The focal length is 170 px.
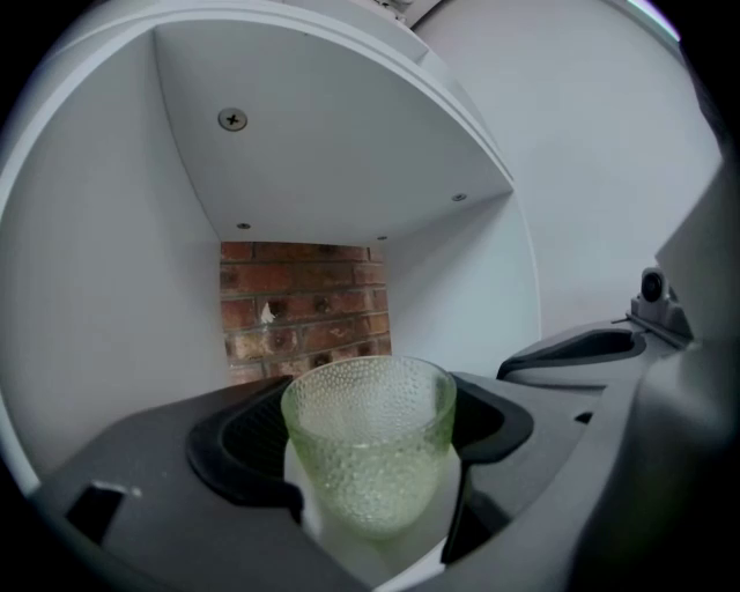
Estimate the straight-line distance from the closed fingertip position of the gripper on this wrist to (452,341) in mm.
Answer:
138

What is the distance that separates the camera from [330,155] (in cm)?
9.0

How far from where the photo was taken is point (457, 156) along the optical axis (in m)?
0.09

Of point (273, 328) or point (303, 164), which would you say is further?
point (273, 328)

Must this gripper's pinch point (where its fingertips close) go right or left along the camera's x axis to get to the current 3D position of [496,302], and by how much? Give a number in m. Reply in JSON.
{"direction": "right", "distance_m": 0.123}

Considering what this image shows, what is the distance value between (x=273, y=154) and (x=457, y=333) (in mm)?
244

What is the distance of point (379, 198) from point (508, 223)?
128 mm

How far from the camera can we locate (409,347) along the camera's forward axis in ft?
0.90

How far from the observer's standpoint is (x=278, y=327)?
28.9 centimetres

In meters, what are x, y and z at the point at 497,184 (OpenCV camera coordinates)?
(0.115, -0.100, 0.121)

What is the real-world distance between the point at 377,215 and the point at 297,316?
230mm

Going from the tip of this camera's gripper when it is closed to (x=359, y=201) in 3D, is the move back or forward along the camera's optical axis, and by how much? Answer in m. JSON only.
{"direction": "forward", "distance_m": 0.040}

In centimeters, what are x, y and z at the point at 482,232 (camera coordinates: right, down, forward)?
(12.0, -6.6, 16.2)

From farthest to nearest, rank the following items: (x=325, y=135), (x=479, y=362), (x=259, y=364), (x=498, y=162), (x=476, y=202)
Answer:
(x=259, y=364), (x=479, y=362), (x=476, y=202), (x=498, y=162), (x=325, y=135)

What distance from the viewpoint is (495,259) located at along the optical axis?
6.10 inches

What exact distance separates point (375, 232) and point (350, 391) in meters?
0.20

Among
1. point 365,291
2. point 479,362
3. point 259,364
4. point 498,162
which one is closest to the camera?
point 498,162

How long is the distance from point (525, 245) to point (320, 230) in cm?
22.2

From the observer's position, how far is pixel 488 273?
0.535ft

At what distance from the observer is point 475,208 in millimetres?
164

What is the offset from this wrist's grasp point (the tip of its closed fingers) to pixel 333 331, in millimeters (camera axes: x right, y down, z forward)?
(-82, 21, 235)

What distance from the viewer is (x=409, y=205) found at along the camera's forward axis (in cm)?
16.3

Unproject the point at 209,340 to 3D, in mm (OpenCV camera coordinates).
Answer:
(-152, 44, 128)

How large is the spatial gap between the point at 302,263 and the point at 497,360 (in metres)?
0.34

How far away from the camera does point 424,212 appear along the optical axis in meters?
0.18

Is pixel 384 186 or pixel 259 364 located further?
pixel 259 364

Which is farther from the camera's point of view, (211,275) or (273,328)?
(273,328)
